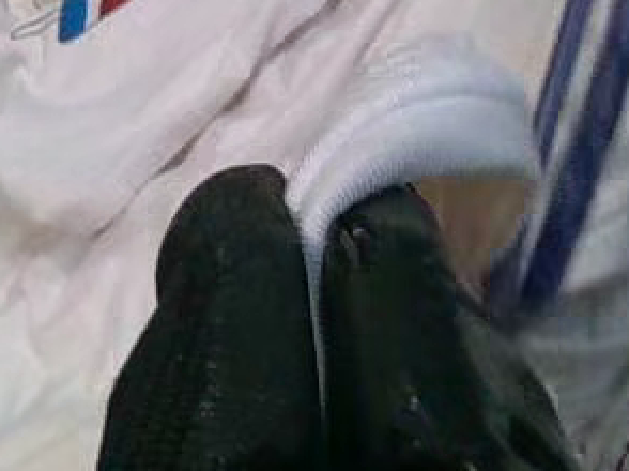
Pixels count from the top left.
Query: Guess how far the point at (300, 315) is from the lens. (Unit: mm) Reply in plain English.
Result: In this image, the depth of the point at (300, 315) is roughly 70 mm.
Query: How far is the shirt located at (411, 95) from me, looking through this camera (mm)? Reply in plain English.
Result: Measured from the camera, the shirt located at (411, 95) is 89 mm away.
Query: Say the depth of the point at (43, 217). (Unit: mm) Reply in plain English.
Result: The distance between the lens and the point at (43, 217) is 274 mm.
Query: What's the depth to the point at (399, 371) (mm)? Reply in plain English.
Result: The point at (399, 371) sits 64 mm from the camera.
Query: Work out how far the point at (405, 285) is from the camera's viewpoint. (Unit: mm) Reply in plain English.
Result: The point at (405, 285) lies at roughly 71 mm from the camera.
